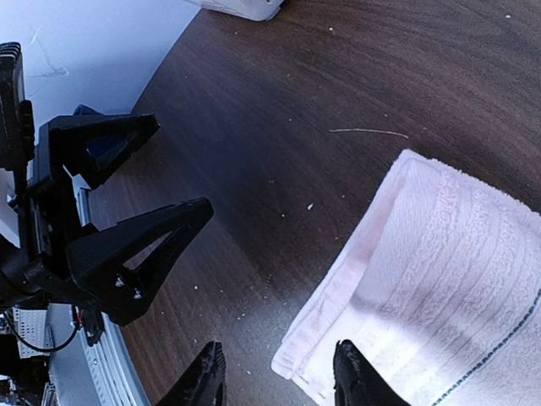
Let me know whether the spot at <433, 70> is farther from the camera than 40 cm. Return a boolean.
=> false
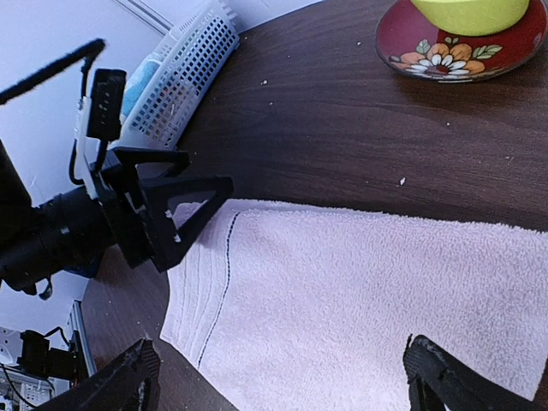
Let me know whether the spot at <181, 289> is farther from the camera than 70 cm. Return a boolean.
=> false
